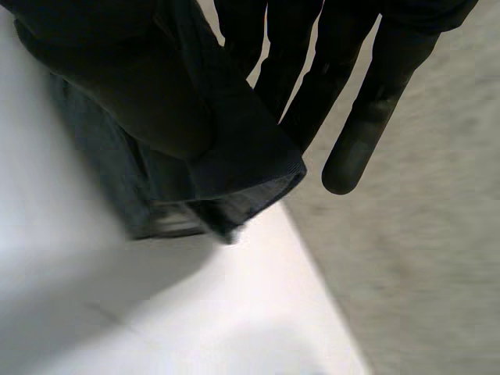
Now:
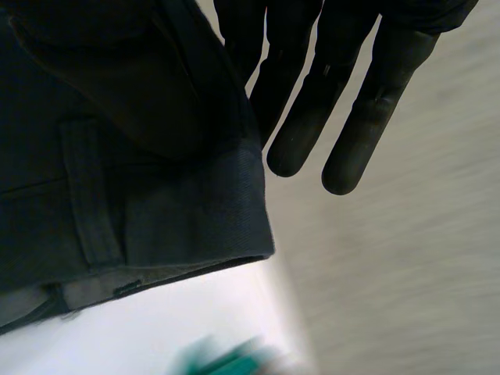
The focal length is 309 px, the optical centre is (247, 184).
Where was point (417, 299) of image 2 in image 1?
[480, 322]
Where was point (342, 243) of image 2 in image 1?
[393, 275]
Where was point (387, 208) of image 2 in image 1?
[429, 237]
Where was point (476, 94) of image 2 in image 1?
[488, 123]
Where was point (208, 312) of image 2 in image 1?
[283, 351]
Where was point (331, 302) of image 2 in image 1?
[394, 334]
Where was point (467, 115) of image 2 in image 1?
[485, 143]
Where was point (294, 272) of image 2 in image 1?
[353, 308]
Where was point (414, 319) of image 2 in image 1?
[482, 343]
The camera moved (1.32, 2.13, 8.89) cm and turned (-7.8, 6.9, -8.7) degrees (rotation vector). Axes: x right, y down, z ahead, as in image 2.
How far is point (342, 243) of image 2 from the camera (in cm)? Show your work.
Same point in image 1: (393, 275)
Lens distortion: small
Corrected for the turn = (393, 275) rotated by (7.8, -6.9, 8.7) degrees = (335, 244)
Shift in x = 335 − 342 = -7 px, too small to triangulate
Estimated depth ≈ 58.6 cm
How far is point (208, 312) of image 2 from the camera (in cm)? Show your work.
Same point in image 1: (283, 351)
Lens distortion: small
Corrected for the turn = (283, 351) rotated by (7.8, -6.9, 8.7) degrees = (224, 300)
Shift in x = 224 − 208 = 16 px
Pixels from centre = 224 − 247 = -23 px
Depth = (focal length × move right − pixels from centre × move ahead) / shift = (309 × 1.32 − (-23) × 8.89) / 16 = (407.88 − (-204.47)) / 16 = 612.35 / 16 = 38.3 cm
